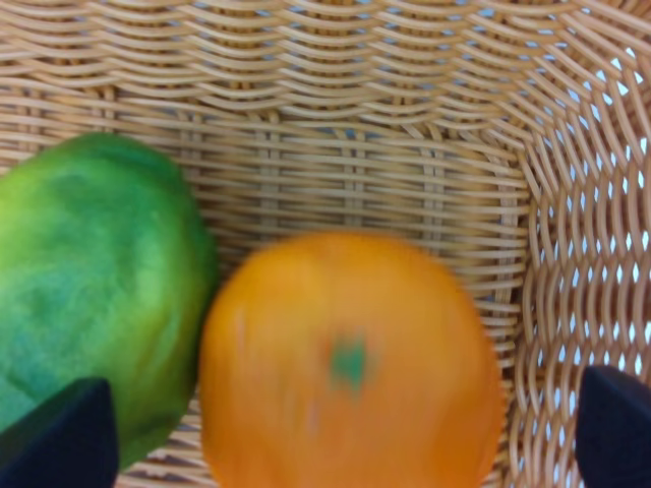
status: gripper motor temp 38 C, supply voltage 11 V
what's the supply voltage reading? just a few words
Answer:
11 V
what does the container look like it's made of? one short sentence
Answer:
It looks like woven wicker or rattan.
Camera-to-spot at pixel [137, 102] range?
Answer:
Roughly 184 millimetres
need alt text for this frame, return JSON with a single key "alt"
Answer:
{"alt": "Wrist camera view of a round orange fruit and a green one in a woven basket"}
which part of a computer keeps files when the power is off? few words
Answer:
the storage drive (SSD or HDD)
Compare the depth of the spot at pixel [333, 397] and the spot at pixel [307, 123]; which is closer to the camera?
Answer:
The spot at pixel [333, 397]
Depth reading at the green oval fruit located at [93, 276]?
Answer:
Roughly 125 millimetres
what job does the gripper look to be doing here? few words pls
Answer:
picking or placing produce
